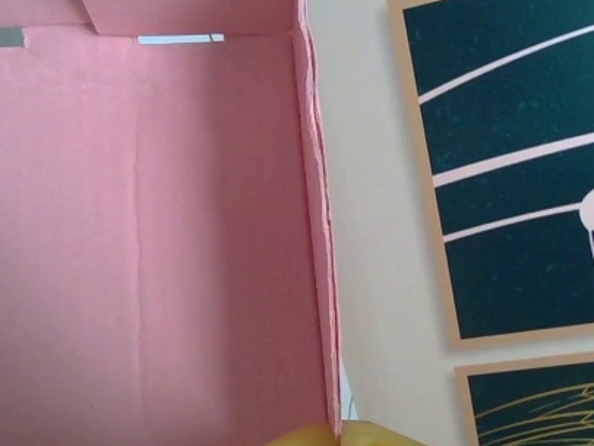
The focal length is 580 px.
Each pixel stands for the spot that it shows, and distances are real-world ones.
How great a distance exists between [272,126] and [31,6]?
71 millimetres

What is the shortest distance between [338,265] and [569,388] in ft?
0.855

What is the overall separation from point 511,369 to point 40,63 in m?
0.520

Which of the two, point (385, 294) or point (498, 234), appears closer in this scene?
point (498, 234)

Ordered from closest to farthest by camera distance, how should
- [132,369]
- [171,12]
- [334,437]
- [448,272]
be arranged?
[334,437] < [132,369] < [171,12] < [448,272]

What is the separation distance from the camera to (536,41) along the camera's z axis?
1.459ft

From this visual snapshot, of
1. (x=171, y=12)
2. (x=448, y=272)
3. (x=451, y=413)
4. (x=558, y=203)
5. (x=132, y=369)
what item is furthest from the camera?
(x=451, y=413)

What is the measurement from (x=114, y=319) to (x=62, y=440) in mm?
29

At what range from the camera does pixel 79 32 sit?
16.0cm

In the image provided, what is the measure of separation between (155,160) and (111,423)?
6.4cm

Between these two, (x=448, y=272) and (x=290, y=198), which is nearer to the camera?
(x=290, y=198)

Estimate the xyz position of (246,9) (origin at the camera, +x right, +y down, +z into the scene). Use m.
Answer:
(-0.013, -0.056, 0.154)

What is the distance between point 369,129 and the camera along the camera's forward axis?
49.3 centimetres

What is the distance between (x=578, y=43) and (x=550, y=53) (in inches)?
0.84

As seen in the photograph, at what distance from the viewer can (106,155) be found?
5.87 inches

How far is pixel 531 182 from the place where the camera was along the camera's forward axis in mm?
485

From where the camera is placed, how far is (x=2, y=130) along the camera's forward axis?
0.149 meters

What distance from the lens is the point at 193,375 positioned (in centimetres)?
13.4

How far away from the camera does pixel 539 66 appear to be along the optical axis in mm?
451

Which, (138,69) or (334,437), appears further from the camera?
(138,69)

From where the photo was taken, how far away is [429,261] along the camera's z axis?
0.527 m

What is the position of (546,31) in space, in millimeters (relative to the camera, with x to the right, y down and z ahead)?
(193, -148, 441)

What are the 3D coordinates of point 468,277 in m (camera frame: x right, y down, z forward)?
(0.159, 0.050, 0.527)
